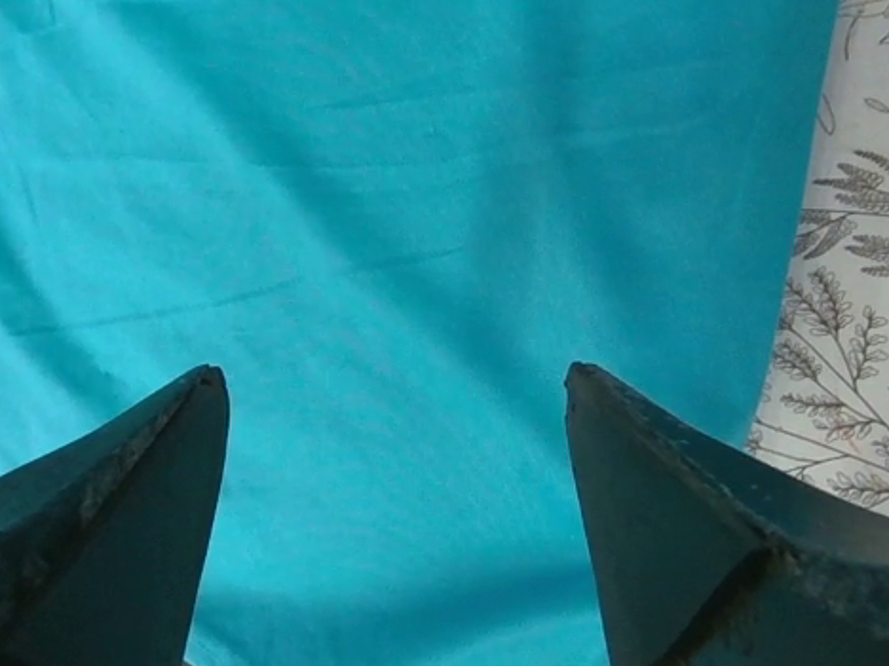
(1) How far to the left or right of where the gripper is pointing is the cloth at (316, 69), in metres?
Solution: Left 0.030 m.
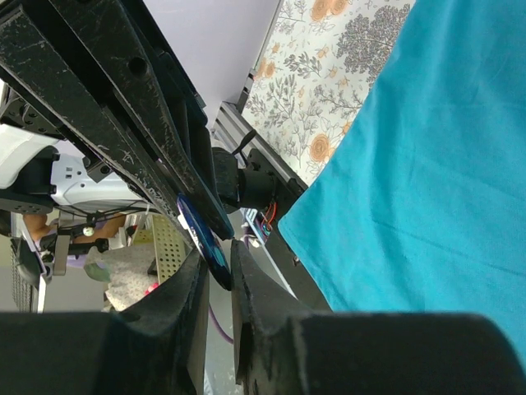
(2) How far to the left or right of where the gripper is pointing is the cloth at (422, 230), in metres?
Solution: Right 0.200 m.
